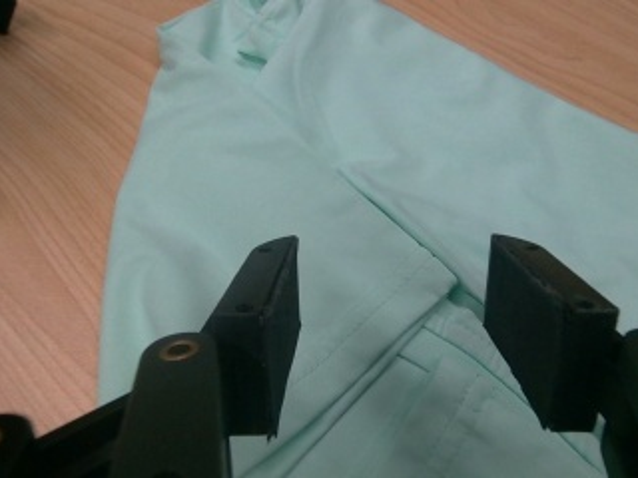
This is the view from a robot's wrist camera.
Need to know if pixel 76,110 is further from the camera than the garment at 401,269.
yes
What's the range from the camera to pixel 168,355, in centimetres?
Approximately 6.6 centimetres.
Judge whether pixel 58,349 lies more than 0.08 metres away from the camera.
yes
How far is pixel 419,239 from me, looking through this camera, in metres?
It's roughly 0.156 metres from the lens.
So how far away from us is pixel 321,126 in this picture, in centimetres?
Around 18.3 centimetres.
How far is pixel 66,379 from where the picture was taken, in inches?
About 5.6 inches.
